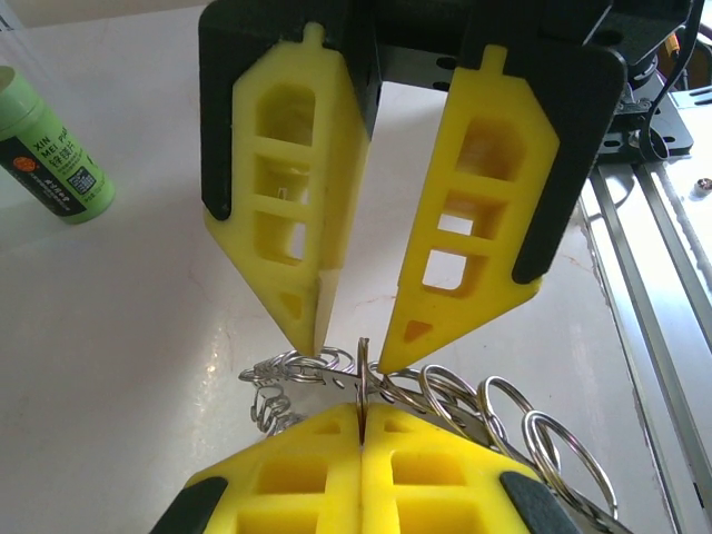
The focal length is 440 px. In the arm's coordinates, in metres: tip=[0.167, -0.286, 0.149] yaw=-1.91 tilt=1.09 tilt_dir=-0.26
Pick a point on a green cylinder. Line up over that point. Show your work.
Green cylinder: at (40, 152)
Spot straight below the gripper: (409, 512)
Error right in the picture ≈ -0.231 m
Error up in the picture ≈ 0.213 m
Picture right, in the arm's axes = (cos(yaw), sin(yaw)) = (cos(-1.91), sin(-1.91)) = (-0.333, -0.943)
Picture up, in the arm's axes = (-sin(yaw), cos(yaw)) = (0.943, -0.333)
Move = error right × picture right + error up × picture up = -0.231 × (-0.333, -0.943) + 0.213 × (0.943, -0.333) = (0.278, 0.147) m
Target = tip + move = (0.167, -0.286) + (0.278, 0.147) = (0.445, -0.139) m
Distance to move = √(0.278² + 0.147²) = 0.314 m
Lined up to begin with (within 0.02 m)? 0.314 ≥ 0.02, so no
